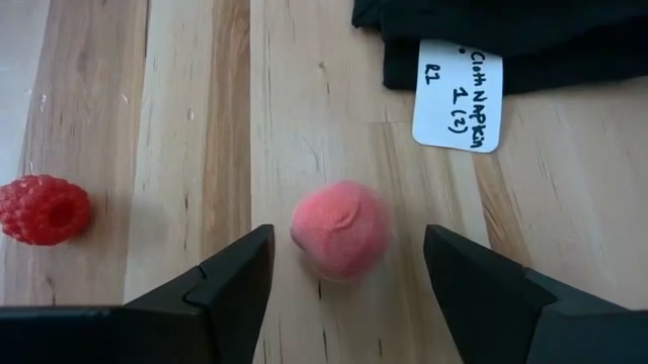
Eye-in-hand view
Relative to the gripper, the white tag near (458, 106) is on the right.
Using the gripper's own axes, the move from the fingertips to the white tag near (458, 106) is 44 millimeters right, 40 millimeters up and 41 millimeters forward.
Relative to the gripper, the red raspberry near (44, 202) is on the left.
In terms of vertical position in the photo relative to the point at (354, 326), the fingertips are further up.
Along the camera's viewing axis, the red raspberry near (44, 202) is 103 millimeters out.
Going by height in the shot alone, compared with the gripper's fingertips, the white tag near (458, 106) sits higher.
